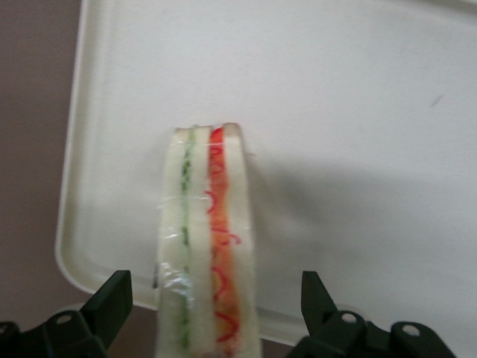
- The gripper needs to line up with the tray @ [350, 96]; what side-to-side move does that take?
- 0.087 meters right or so.
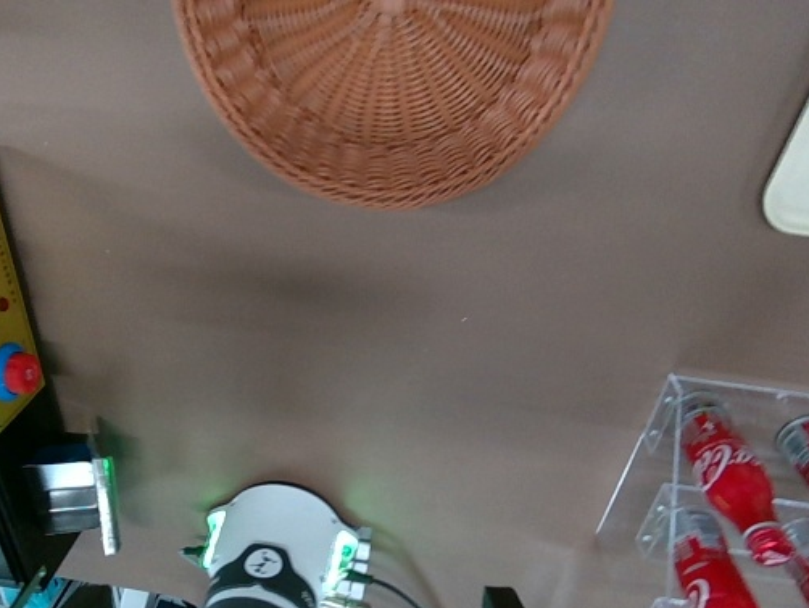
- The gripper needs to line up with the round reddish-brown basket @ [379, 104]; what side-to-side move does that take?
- 0.038 meters right or so.
